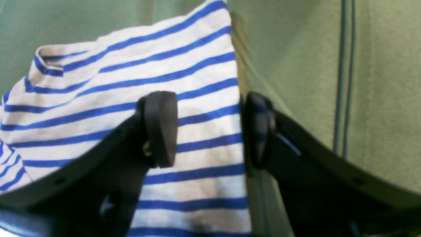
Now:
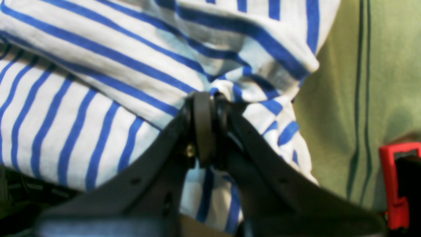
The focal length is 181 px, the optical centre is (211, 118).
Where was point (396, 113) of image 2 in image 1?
out of view
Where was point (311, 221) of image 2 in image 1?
on the gripper
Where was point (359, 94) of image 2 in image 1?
out of view
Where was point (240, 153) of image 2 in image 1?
on the gripper
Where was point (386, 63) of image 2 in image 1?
out of view
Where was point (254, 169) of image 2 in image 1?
on the gripper
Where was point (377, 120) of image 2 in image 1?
out of view
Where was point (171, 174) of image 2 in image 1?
on the gripper
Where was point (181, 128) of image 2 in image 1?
on the gripper
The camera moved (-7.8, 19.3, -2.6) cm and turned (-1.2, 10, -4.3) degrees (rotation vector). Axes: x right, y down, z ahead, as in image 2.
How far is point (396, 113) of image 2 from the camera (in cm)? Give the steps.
Match in image 1: out of view, so can't triangulate
Depth by eye ~ 12.4 cm
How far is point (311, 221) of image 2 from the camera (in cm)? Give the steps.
Match in image 1: it moves with the camera, so can't triangulate
Depth by eye ~ 4.0 cm
